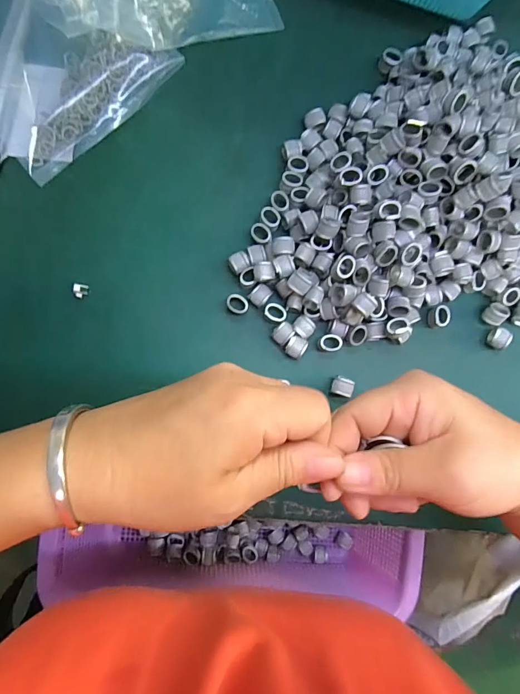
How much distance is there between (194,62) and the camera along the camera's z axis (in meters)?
0.31

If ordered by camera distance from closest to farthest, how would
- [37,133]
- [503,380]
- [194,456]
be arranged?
1. [194,456]
2. [37,133]
3. [503,380]

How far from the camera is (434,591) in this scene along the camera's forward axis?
57.0cm

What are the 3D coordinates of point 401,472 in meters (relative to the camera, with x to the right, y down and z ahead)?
(0.065, 0.058, 0.181)

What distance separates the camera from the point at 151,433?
0.15 meters

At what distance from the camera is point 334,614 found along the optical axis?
22.6cm

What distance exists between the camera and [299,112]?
0.32 meters

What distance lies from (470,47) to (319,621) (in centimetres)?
44.3

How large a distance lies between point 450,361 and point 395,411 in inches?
6.22

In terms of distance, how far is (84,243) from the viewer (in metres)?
0.30

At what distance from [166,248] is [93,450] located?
193 millimetres

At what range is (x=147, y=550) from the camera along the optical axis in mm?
375

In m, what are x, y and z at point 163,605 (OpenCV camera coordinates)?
(-0.051, 0.138, 0.209)

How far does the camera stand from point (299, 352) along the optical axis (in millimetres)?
296

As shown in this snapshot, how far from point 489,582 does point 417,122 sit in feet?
1.83

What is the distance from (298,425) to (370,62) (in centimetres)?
33.0

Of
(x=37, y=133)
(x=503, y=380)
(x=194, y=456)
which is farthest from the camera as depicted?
(x=503, y=380)

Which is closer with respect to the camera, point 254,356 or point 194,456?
point 194,456

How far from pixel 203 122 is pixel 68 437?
0.27 m

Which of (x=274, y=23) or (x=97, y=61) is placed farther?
(x=274, y=23)

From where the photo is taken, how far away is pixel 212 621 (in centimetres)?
20.2

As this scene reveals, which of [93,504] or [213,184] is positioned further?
[213,184]

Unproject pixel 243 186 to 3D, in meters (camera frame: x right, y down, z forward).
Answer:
(-0.014, -0.128, 0.314)
